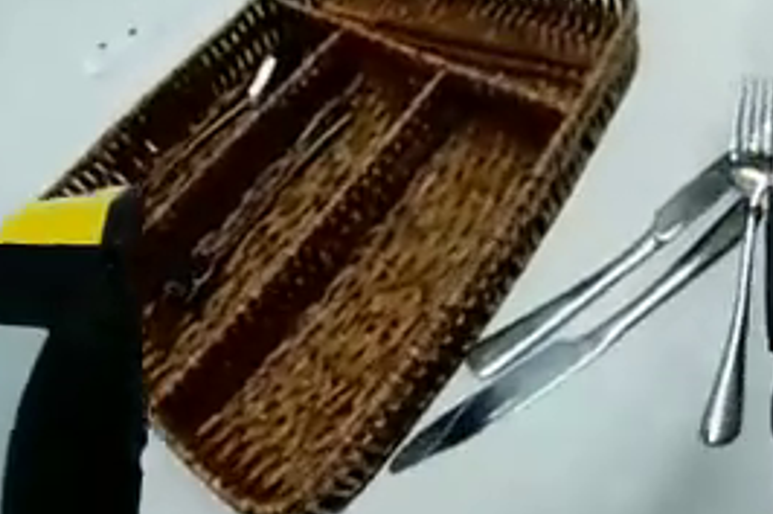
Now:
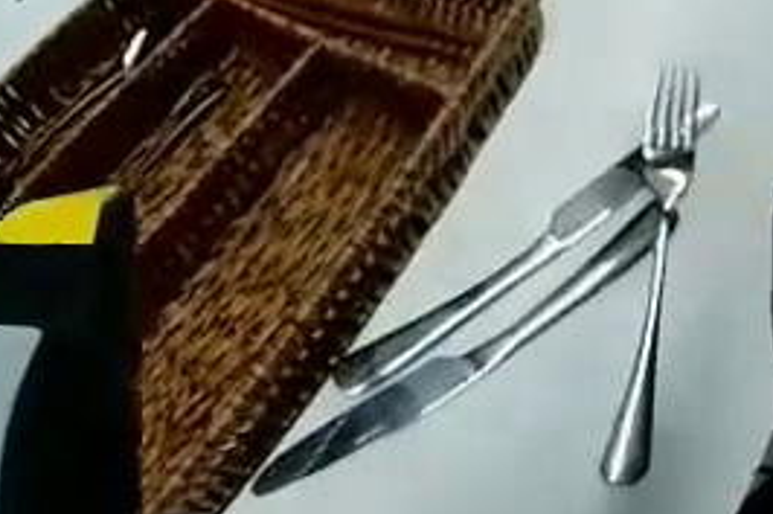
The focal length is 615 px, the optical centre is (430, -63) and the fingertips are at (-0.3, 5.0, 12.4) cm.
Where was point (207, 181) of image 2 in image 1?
[350, 194]
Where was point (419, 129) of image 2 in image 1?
[540, 142]
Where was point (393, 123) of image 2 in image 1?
[511, 138]
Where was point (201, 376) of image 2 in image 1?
[343, 368]
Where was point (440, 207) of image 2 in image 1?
[557, 210]
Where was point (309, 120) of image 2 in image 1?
[435, 138]
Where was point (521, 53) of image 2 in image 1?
[623, 73]
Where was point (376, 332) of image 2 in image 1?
[503, 320]
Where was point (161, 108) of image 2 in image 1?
[293, 132]
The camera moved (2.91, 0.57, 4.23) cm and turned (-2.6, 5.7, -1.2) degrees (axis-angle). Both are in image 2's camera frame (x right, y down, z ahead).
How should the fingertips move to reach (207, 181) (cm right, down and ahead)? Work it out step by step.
In image 1: (350, 194)
Lens distortion: too large to triangulate
Estimated depth ≈ 25.6 cm
Right of the camera ≈ -10.4 cm
Down from the camera ≈ 11.3 cm
Offset = (right, down, depth) - fingertips = (-10.4, 11.3, 25.6) - (-0.3, 5.0, 12.4) = (-10.1, 6.3, 13.2) cm
Between the fingers? no
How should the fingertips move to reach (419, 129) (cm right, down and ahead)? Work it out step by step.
In image 1: (540, 142)
Lens distortion: too large to triangulate
Estimated depth ≈ 29.8 cm
Right of the camera ≈ -0.5 cm
Down from the camera ≈ 9.6 cm
Offset = (right, down, depth) - fingertips = (-0.5, 9.6, 29.8) - (-0.3, 5.0, 12.4) = (-0.2, 4.6, 17.4) cm
Between the fingers? no
